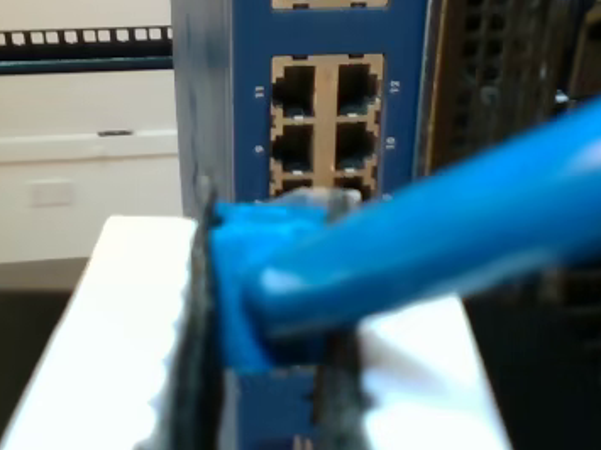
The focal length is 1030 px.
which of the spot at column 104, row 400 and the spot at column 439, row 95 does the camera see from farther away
spot at column 439, row 95
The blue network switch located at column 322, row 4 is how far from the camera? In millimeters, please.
230
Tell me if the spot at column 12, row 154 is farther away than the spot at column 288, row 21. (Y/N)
Y.
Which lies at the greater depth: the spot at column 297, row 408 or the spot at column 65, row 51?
spot at column 65, row 51
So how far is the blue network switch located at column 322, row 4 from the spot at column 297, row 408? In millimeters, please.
109
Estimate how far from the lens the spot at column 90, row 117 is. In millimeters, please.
2530
